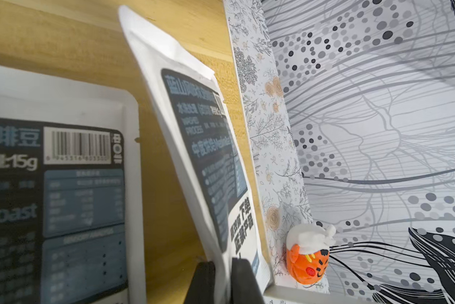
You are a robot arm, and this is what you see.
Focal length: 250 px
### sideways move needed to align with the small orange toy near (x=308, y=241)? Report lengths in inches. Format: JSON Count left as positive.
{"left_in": -6.0}

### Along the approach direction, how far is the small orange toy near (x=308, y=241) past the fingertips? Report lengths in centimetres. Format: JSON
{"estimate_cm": 23.3}

